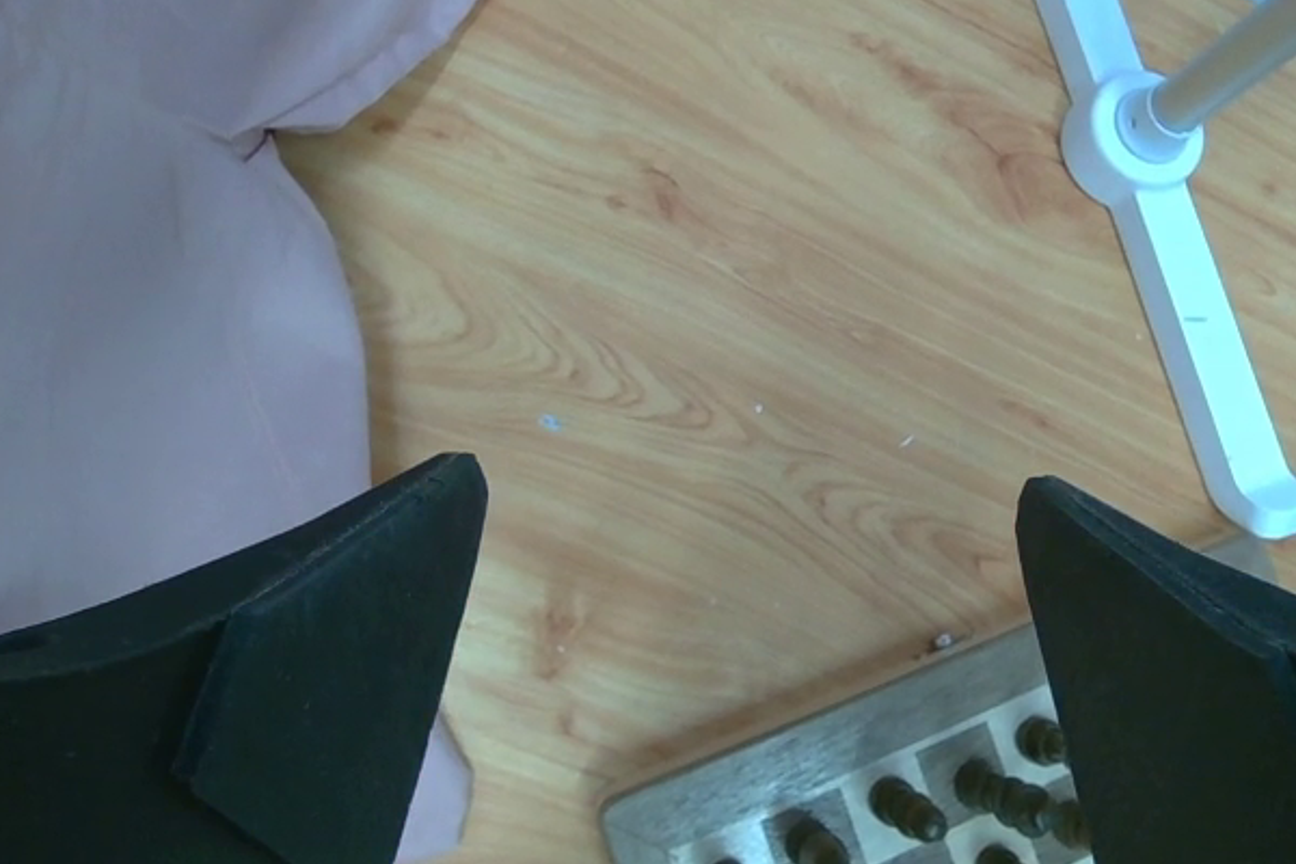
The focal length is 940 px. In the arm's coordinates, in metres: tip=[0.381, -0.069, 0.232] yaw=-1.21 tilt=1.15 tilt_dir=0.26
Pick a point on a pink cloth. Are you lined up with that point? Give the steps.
Pink cloth: at (96, 363)
Spot straight below the gripper: (622, 566)
Error right in the picture: about -0.161 m
Error up in the picture: about 0.048 m
Picture right, in the arm's axes = (cos(yaw), sin(yaw)) = (cos(-1.21), sin(-1.21)) = (0.353, -0.936)
Picture up, in the arm's axes = (-sin(yaw), cos(yaw)) = (0.936, 0.353)
Move = error right * picture right + error up * picture up = -0.161 * (0.353, -0.936) + 0.048 * (0.936, 0.353) = (-0.012, 0.168) m
New position = tip + move = (0.381, -0.069) + (-0.012, 0.168) = (0.369, 0.099) m
Length of the move = sqrt((-0.012)^2 + 0.168^2) = 0.168 m
Lined up (within 0.02 m)? 0.168 >= 0.02, so no
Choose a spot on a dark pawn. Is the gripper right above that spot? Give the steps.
Dark pawn: at (903, 806)
Spot straight below the gripper: (622, 566)
Error right in the picture: about 0.093 m
Error up in the picture: about -0.079 m
Picture right, in the arm's axes = (cos(yaw), sin(yaw)) = (cos(-1.21), sin(-1.21)) = (0.353, -0.936)
Picture up, in the arm's axes = (-sin(yaw), cos(yaw)) = (0.936, 0.353)
Move = error right * picture right + error up * picture up = 0.093 * (0.353, -0.936) + (-0.079) * (0.936, 0.353) = (-0.041, -0.115) m
New position = tip + move = (0.381, -0.069) + (-0.041, -0.115) = (0.340, -0.184) m
Length of the move = sqrt((-0.041)^2 + (-0.115)^2) = 0.122 m
Lined up (within 0.02 m)? 0.122 >= 0.02, so no
